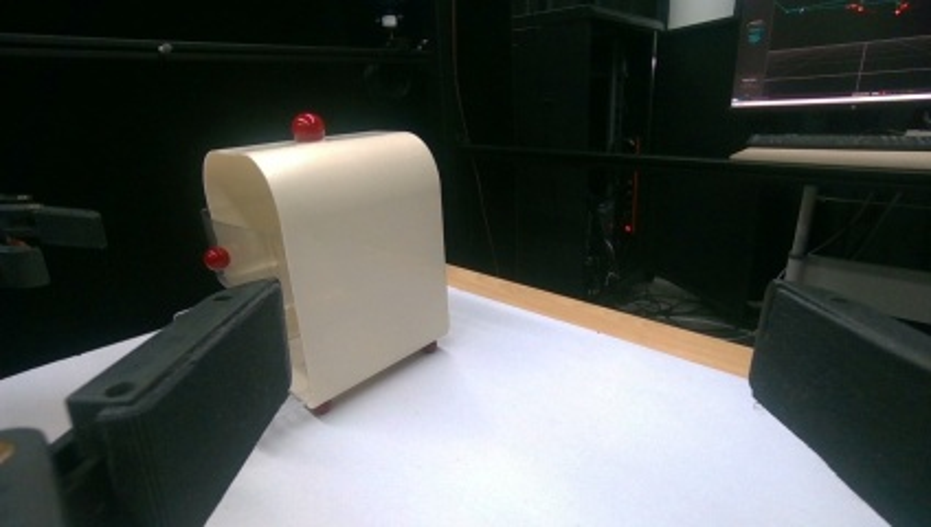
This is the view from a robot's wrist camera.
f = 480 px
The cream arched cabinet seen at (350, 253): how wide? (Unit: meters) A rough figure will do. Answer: My estimate is 0.19 meters.
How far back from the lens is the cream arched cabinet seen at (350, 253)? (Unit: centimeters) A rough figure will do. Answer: The camera is 37 centimeters from the cream arched cabinet seen at (350, 253).
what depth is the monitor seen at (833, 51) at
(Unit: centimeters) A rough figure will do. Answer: It's roughly 130 centimeters from the lens.
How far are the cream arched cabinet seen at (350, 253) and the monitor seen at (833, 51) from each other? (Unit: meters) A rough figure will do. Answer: Estimated: 1.55 meters.
